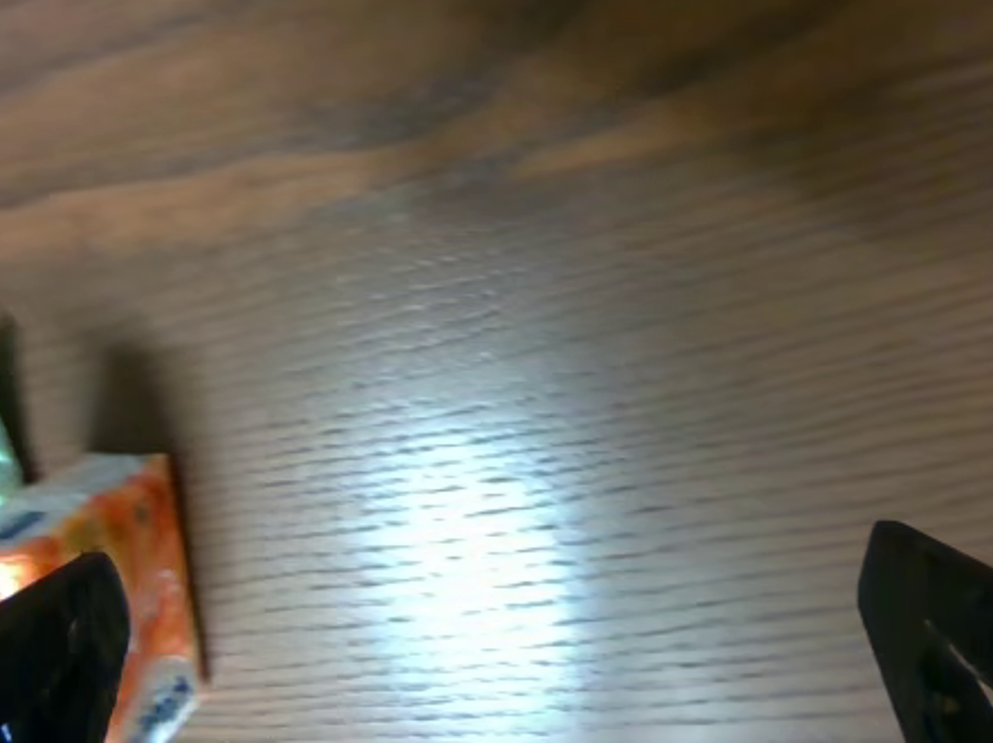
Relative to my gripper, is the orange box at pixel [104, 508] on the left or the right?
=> left
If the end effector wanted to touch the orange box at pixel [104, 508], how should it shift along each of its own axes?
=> 8.2 centimeters left, then 3.0 centimeters down, then 5.8 centimeters forward
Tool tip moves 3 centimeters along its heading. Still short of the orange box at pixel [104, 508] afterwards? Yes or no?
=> yes
